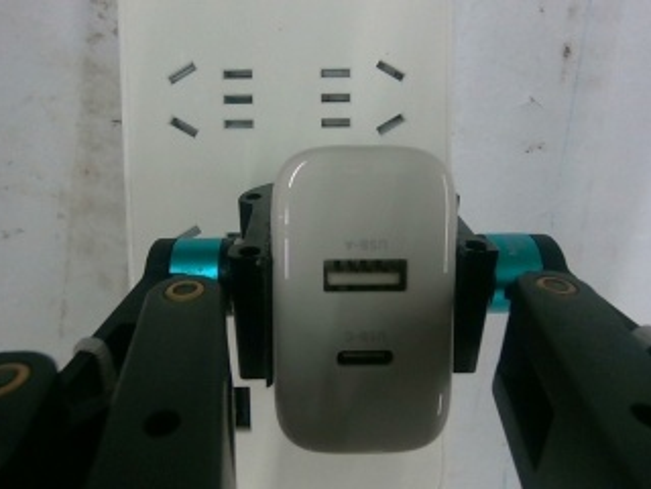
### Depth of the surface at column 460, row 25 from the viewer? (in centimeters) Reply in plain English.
Looks like 14.3 centimetres.

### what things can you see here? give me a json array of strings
["usb charger", "power strip", "robot gripper"]

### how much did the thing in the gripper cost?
can't tell from a photo

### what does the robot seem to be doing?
plugging a charger into a power strip

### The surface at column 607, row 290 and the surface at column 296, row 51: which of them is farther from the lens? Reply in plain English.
the surface at column 607, row 290

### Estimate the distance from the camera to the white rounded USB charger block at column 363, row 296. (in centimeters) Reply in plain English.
About 7.3 centimetres from the camera.

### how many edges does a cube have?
a cube has 12 edges.

